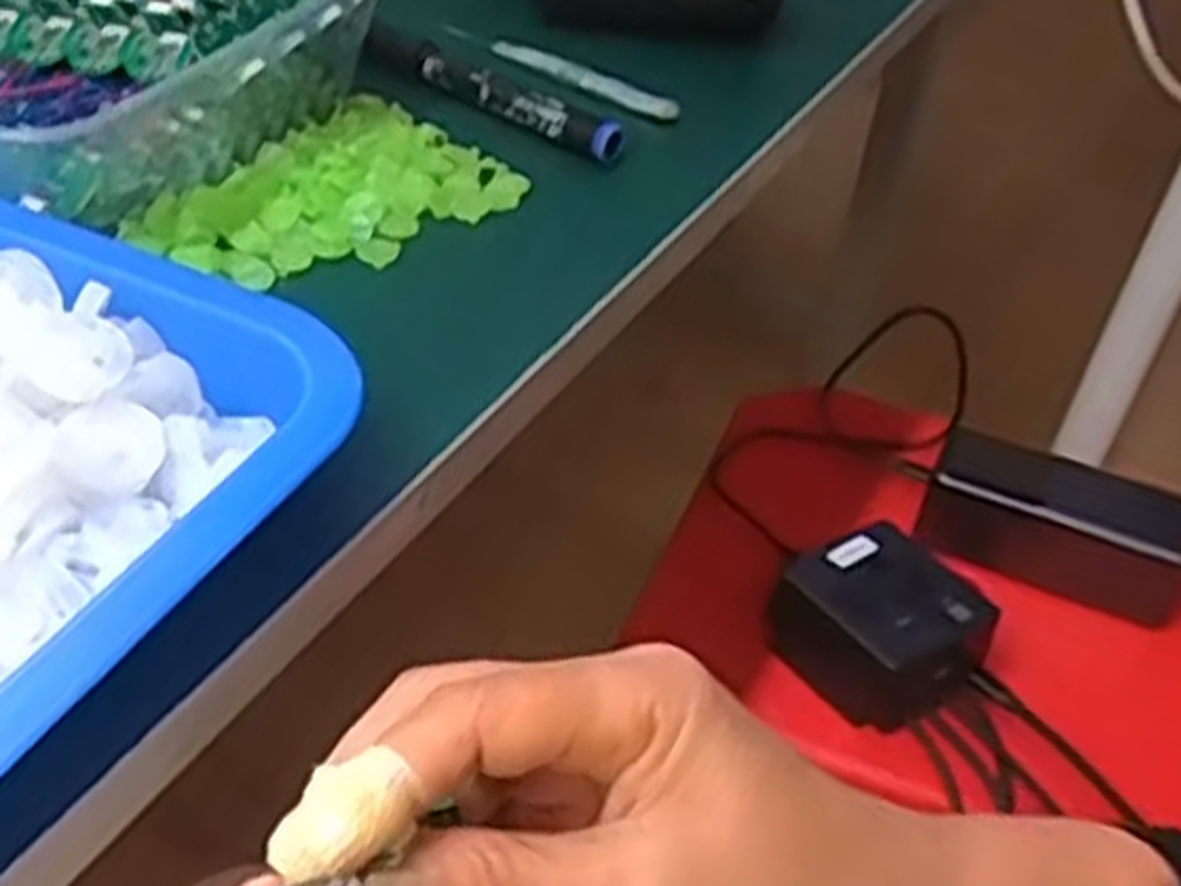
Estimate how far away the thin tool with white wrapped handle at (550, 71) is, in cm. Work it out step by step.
Opposite edges: (445, 24), (679, 119)
Physical size ≈ 10.3 cm
Apparent size = sqrt((679 - 445)^2 + (119 - 24)^2) = 253 px
Focal length ≈ 1430 px
Depth = focal length * physical size / apparent size = 1430 * 10.3 / 253 = 58.2 cm
